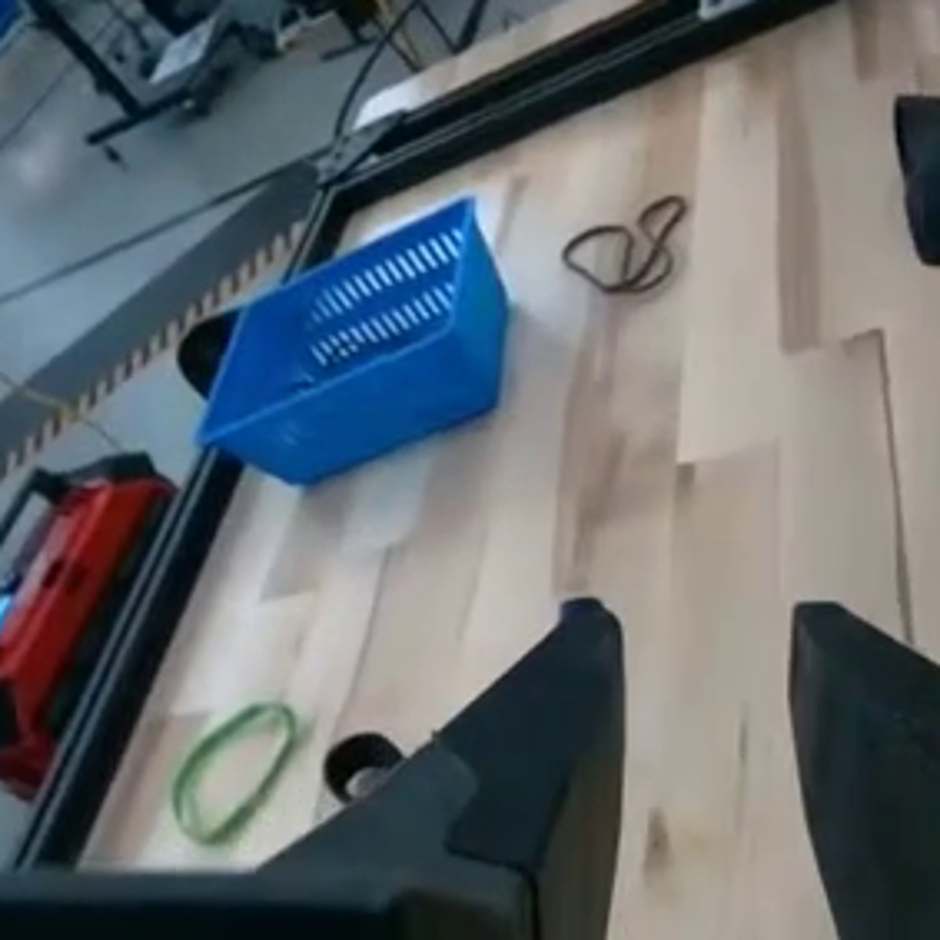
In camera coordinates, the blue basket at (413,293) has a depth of 58.0 centimetres.
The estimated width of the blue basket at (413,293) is 16.0 centimetres.
